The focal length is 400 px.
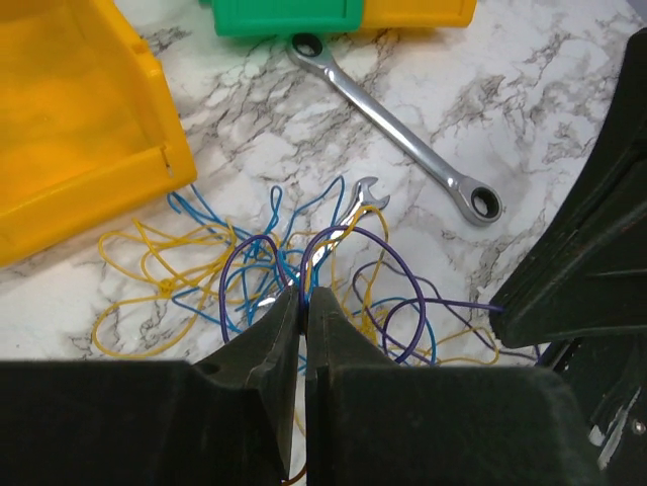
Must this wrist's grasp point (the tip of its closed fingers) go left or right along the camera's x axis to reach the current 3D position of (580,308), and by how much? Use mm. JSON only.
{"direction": "right", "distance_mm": 100}

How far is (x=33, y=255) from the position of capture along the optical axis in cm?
23.2

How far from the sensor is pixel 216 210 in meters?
0.274

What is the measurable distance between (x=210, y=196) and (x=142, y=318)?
92 mm

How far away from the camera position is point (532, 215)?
0.361m

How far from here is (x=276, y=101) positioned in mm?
314

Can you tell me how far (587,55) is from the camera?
1.520 ft

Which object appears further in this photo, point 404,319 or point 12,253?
point 404,319

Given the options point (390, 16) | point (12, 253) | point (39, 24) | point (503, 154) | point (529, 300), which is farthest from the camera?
point (503, 154)

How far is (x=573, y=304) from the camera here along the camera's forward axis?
5.66 inches

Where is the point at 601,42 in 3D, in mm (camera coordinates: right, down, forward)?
(336, -251, 479)

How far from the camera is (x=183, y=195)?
0.269 meters

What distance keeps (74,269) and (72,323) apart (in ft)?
0.105

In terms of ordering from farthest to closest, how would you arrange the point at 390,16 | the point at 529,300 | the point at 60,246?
the point at 390,16 > the point at 60,246 > the point at 529,300

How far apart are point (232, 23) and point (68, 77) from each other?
0.388 feet

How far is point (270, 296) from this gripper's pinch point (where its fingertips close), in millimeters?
121

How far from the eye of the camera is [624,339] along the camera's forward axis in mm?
351

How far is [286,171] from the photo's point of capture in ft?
0.979

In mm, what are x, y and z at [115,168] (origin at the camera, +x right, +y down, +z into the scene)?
(-116, -44, 217)

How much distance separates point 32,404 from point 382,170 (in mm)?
312

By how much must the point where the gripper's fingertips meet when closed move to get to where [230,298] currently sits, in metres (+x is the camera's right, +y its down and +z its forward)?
(-0.056, 0.014, 0.110)

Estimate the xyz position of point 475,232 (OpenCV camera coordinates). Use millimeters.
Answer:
(127, -13, 336)

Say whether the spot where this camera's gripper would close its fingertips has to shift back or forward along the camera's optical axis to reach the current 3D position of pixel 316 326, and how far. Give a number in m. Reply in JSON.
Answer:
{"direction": "back", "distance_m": 0.049}

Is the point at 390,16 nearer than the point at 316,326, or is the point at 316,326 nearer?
the point at 316,326

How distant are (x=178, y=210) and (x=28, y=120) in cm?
10.8

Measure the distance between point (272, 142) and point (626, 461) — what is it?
37.3cm
